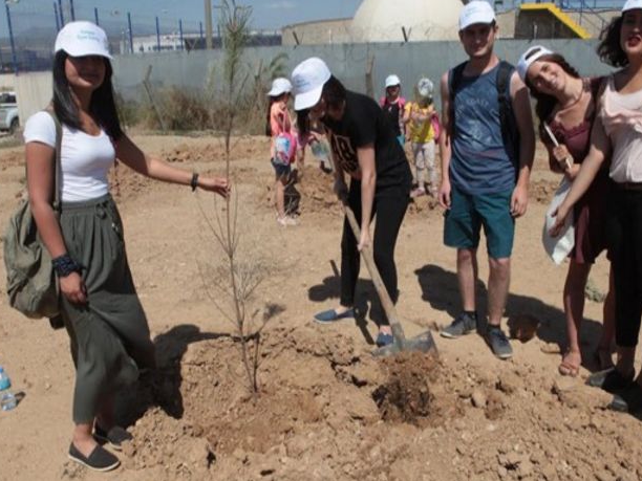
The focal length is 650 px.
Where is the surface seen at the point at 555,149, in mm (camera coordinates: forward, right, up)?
(3136, 1132, 441)

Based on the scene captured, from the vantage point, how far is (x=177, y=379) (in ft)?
11.4

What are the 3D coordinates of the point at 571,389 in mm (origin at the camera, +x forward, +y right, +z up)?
(3072, 1181, -703)

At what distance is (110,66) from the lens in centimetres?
267

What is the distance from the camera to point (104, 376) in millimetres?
2761

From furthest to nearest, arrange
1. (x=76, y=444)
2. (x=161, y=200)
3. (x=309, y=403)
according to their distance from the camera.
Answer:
(x=161, y=200) → (x=309, y=403) → (x=76, y=444)

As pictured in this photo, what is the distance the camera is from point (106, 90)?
265 cm

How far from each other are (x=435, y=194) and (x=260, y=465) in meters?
5.13

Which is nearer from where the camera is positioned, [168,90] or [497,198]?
[497,198]

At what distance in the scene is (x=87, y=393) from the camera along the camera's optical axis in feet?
8.98

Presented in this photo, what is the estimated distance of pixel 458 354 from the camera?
3.65 meters

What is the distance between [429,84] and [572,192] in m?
4.78

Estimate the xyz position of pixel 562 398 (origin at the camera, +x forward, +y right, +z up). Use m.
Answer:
(2.99, 1.11, -0.73)

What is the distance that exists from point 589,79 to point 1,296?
13.9ft

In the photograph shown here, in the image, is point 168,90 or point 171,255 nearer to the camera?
point 171,255

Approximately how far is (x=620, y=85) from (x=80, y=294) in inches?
94.4

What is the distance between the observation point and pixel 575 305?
135 inches

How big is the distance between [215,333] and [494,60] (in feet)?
7.51

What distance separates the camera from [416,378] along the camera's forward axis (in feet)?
10.6

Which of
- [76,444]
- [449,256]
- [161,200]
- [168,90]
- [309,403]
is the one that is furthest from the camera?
[168,90]

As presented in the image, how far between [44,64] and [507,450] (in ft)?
78.1

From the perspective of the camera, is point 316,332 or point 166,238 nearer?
point 316,332

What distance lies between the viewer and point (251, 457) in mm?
3010
